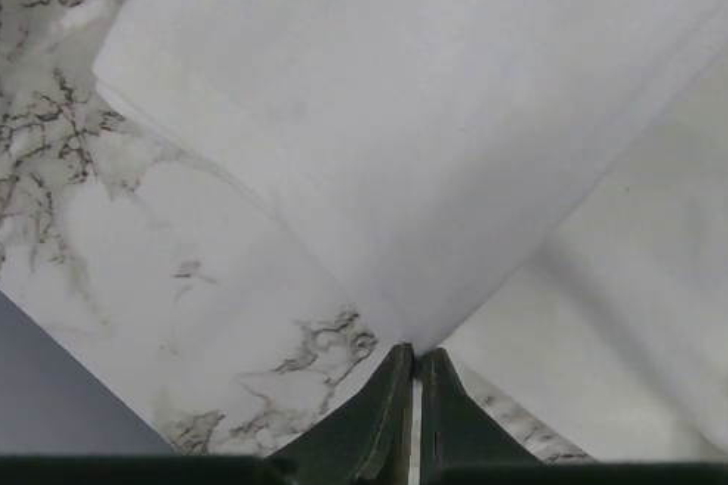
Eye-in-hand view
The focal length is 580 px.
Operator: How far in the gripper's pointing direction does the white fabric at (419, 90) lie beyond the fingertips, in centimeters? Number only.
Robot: 5.6
